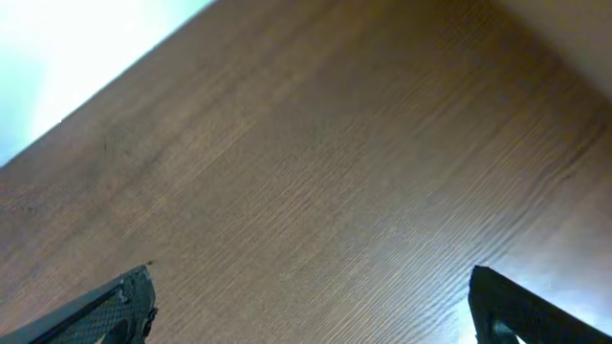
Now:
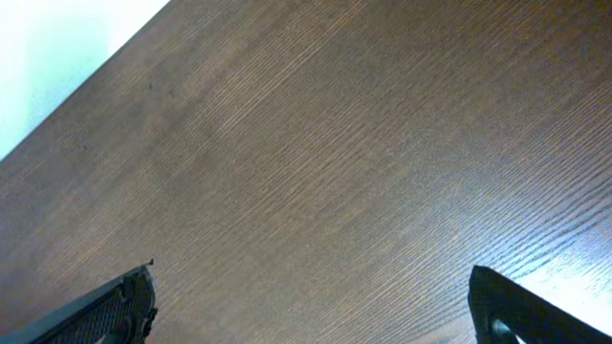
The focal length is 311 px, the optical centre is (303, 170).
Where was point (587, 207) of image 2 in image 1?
[497, 238]
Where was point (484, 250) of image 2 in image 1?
[422, 283]
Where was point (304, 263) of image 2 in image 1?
[261, 311]
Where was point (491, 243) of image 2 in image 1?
[426, 276]
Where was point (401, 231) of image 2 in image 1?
[349, 272]
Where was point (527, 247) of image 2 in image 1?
[455, 277]
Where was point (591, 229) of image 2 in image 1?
[503, 256]
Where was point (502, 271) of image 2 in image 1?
[438, 301]
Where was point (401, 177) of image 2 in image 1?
[345, 222]
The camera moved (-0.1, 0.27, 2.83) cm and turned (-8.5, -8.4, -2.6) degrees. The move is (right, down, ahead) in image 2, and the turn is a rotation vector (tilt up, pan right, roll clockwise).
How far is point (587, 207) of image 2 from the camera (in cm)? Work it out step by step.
Same point in image 1: (497, 238)
Lens distortion: small
Corrected for the turn = (497, 238) rotated by (8.5, 8.4, 2.6) degrees = (558, 206)
Shift in x = 558 - 587 = -29 px
Pixels from centre = 558 - 303 = 255 px
Depth = (focal length * move right - pixels from centre * move ahead) / shift = (311 * (-0.1) - 255 * 2.83) / (-29) = (-31.1 - 721.65) / (-29) = -752.75 / (-29) = 26.0 cm
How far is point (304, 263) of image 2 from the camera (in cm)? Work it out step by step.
Same point in image 1: (261, 311)
Lens distortion: small
Corrected for the turn = (261, 311) rotated by (8.5, 8.4, 2.6) degrees = (303, 257)
Shift in y = 257 - 263 = -6 px, too small to triangulate
Depth by eye ≈ 28.6 cm
